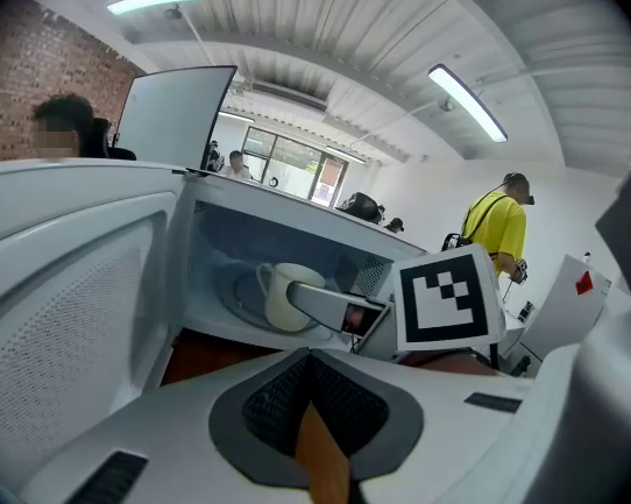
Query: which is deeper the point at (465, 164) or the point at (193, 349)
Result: The point at (465, 164).
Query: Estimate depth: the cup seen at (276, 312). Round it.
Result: 0.3 meters.
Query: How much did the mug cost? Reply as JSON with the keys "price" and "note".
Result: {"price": null, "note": "The photo can't show what the mug cost."}
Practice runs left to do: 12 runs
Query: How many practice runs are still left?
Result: 12 runs
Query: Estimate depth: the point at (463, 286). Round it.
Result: 0.1 meters.
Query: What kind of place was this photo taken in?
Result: It is an indoor room with a white ceiling, strip lights and several people in the background.
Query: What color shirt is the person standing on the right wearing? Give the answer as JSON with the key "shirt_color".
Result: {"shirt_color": "yellow"}
